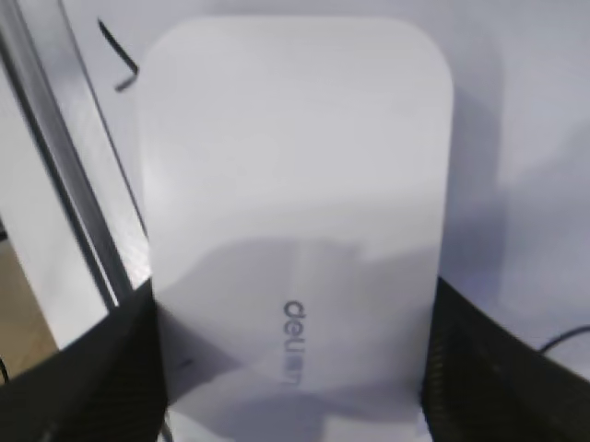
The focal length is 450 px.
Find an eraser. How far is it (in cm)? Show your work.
Location: (295, 184)
Opposite edges: (148, 228), (442, 228)
Span in pixels = 442 - 148 = 294 px
Real span ~ 6.0 cm
Depth = focal length * real span / span in pixels = 450 * 6.0 / 294 = 9.2 cm
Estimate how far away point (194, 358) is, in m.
0.101
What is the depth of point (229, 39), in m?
0.082
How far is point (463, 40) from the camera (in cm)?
11.3
